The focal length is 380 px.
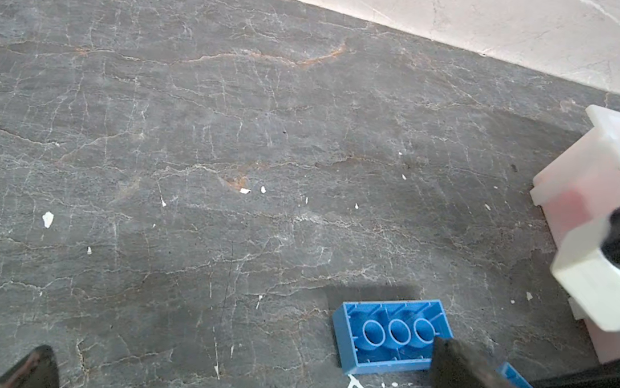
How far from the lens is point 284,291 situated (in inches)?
9.82

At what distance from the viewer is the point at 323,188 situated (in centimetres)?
30.3

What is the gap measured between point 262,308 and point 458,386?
0.541 ft

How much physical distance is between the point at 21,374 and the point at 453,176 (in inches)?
13.19

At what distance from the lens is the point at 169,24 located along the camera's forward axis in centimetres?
35.1

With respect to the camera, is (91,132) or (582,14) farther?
(582,14)

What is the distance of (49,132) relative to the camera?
0.25m

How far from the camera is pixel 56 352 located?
0.619 feet

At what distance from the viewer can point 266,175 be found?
292mm

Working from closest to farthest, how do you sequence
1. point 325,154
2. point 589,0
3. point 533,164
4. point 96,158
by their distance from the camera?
point 96,158, point 325,154, point 533,164, point 589,0

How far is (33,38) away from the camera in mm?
289

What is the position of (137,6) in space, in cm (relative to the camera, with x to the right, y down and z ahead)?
(-17.5, -17.7, 35.1)

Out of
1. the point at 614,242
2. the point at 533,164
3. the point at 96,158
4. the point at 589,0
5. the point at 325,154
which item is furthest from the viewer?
the point at 589,0

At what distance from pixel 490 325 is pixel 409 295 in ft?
0.18

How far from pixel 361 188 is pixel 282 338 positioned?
0.13 meters

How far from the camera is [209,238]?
250 mm

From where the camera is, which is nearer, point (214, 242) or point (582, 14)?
point (214, 242)

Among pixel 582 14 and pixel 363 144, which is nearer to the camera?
pixel 363 144

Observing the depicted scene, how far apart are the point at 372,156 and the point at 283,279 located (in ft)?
0.45

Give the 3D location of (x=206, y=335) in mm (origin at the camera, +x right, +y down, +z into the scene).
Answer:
(-61, 74, 220)

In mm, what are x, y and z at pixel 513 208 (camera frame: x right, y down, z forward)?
(166, 9, 356)

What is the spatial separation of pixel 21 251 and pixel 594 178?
0.39 metres

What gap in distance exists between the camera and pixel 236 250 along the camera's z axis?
0.829 feet
